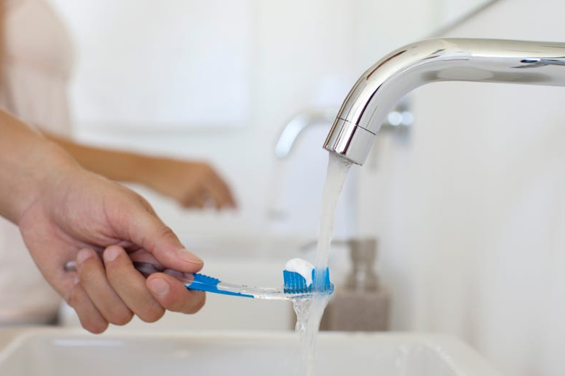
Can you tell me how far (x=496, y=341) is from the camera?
476mm

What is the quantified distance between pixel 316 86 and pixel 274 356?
0.93m

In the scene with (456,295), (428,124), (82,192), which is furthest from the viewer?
(428,124)

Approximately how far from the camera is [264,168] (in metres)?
1.34

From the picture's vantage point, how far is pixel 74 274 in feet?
1.52

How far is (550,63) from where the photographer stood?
28 centimetres

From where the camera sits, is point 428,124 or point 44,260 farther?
point 428,124

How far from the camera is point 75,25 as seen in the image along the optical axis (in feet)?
4.36

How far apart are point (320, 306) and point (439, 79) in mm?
151

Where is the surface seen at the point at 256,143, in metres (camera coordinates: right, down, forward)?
(-0.06, -0.09, 1.34)

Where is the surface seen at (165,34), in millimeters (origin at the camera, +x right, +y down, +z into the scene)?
(-247, -326, 1327)

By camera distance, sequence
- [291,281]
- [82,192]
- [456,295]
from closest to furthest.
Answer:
[291,281], [82,192], [456,295]

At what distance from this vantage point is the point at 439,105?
650 millimetres

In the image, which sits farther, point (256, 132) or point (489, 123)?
point (256, 132)

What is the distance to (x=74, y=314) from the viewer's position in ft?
2.31

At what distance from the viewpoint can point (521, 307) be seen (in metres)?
0.43

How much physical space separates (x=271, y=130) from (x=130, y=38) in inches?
14.0

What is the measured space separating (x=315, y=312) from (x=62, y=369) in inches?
8.3

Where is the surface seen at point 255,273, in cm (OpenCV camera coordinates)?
(-4, 12, 89)

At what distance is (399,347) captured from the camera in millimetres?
452

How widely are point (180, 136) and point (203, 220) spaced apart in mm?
189

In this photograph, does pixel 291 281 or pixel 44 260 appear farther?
pixel 44 260

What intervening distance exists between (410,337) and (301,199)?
0.86m
